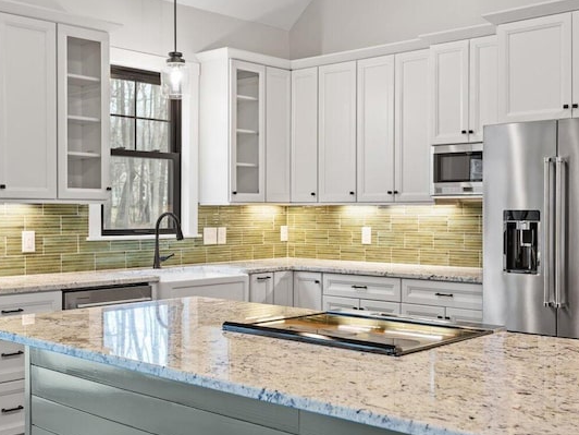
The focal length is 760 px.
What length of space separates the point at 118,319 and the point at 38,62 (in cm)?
227

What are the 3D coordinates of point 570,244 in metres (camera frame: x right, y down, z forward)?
(1.45, 0.14, 3.89)

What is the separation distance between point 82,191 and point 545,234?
264 centimetres

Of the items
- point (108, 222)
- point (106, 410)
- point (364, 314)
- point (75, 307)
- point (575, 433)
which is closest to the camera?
point (575, 433)

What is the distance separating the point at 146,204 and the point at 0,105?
4.67ft

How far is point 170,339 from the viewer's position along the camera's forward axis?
220 centimetres

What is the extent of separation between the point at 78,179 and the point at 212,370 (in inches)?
118

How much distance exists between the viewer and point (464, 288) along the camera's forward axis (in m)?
4.57

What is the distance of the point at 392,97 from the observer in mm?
5238

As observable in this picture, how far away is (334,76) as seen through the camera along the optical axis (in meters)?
5.58

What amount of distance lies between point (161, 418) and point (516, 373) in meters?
0.94

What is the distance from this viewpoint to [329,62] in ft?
18.3

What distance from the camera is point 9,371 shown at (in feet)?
12.8

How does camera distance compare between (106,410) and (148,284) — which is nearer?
(106,410)

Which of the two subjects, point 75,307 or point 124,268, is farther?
point 124,268

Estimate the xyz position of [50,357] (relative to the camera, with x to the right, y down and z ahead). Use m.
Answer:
(-0.78, 0.45, 2.47)

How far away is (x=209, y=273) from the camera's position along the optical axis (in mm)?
5114

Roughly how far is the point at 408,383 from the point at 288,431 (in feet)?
1.02

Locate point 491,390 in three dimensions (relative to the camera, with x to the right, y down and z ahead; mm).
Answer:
(426, 365, 1596)

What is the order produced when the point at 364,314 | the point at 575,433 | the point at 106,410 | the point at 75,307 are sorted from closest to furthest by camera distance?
the point at 575,433
the point at 106,410
the point at 364,314
the point at 75,307

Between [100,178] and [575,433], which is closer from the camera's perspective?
[575,433]

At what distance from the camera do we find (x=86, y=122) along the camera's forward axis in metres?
4.59

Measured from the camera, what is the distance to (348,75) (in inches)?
216
